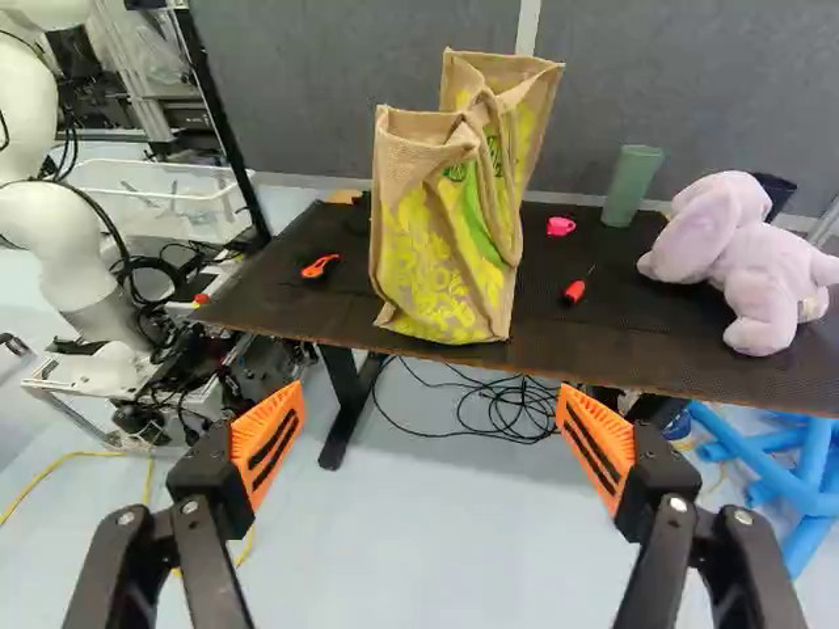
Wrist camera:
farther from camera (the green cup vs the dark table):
The green cup.
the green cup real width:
7.6 cm.
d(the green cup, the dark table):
74.5 cm.
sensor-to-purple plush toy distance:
45.7 cm.
